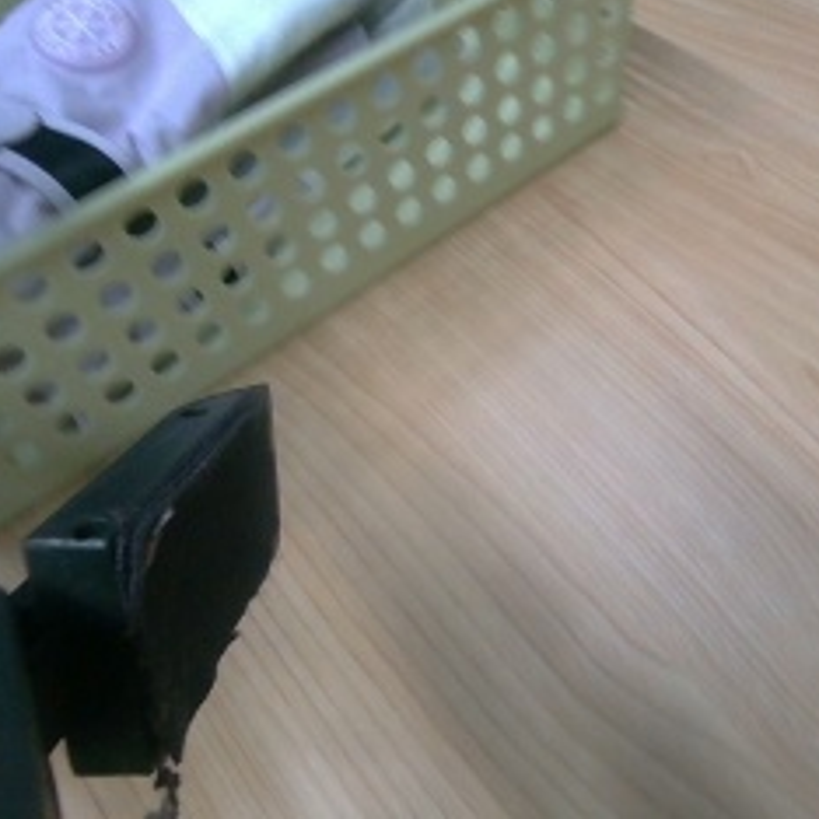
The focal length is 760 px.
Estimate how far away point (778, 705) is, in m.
0.178
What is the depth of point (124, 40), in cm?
23.7
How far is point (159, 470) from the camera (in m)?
0.071
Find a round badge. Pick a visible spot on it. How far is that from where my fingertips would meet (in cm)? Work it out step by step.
Where the fingertips would meet: at (551, 456), depth ≈ 11.2 cm
Round badge: at (82, 29), depth ≈ 23.4 cm
Forward = object depth - fingertip depth = 23.4 - 11.2 = 12.2 cm
Right of the fingertips ≈ -13.6 cm
Down from the fingertips ≈ -12.4 cm
Straight-line distance = √(forward² + right² + down²) = √(12.2² + (-13.6)² + (-12.4)²) = 22.1 cm
